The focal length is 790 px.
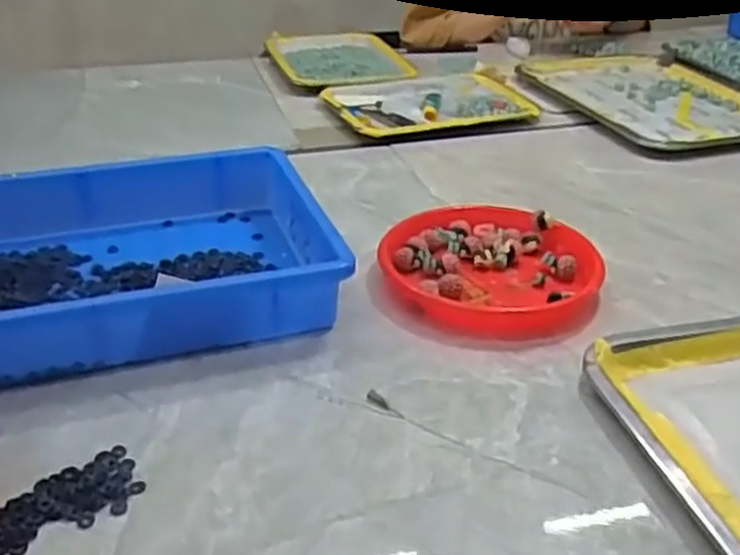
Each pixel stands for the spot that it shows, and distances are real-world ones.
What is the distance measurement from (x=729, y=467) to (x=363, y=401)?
226 millimetres

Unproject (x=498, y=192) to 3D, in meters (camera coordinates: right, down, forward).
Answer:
(0.136, -0.089, 0.830)

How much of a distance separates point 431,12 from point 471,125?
45.6cm

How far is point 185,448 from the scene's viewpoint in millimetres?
482

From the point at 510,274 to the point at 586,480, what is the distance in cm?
23.6

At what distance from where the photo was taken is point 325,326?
589mm

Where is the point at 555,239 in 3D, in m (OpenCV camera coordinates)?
(0.162, -0.033, 0.687)

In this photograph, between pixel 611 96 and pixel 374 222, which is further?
pixel 611 96

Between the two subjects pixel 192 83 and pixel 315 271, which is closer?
pixel 315 271

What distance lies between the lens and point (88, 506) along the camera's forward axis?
43.6cm

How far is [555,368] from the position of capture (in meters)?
0.555

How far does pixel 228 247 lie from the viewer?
0.696 m

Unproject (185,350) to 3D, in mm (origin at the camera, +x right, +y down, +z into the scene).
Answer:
(-133, 53, 569)

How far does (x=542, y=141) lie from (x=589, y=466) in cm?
55.5

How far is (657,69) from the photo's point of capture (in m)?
1.186

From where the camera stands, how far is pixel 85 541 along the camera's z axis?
16.50 inches

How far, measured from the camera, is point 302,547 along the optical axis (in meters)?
0.419

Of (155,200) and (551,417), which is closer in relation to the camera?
(551,417)

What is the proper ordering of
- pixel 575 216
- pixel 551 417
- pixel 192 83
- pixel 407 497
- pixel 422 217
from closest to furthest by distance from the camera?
pixel 407 497, pixel 551 417, pixel 422 217, pixel 575 216, pixel 192 83

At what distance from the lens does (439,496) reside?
45.0 centimetres

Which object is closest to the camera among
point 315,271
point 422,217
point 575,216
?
point 315,271

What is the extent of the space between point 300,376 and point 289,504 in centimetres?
11.6

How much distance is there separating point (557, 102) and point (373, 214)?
401 millimetres
